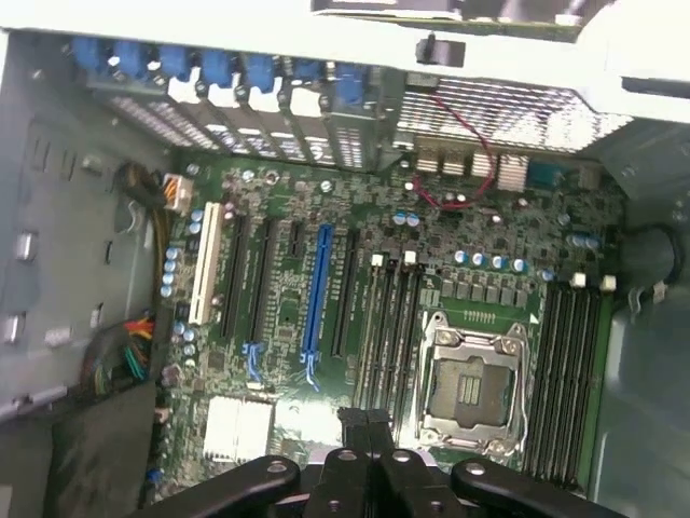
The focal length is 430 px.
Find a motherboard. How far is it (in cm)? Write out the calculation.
Position in the image: (325, 290)
Edge pixels: (174, 325), (607, 331)
Span in the image = √((607 − 174)² + (331 − 325)²) = 433 px
Real span ≈ 30.8 cm
Depth = focal length × real span ÷ span in the image = 430 × 30.8 ÷ 433 = 30.6 cm
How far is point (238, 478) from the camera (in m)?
0.09
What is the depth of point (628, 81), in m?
0.17
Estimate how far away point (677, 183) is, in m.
0.21
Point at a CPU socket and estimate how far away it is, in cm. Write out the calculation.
Position in the image: (468, 405)
Edge pixels: (465, 449), (481, 332)
Span in the image = √((481 − 465)² + (449 − 332)²) = 118 px
Real span ≈ 8.2 cm
Depth = focal length × real span ÷ span in the image = 430 × 8.2 ÷ 118 = 29.9 cm
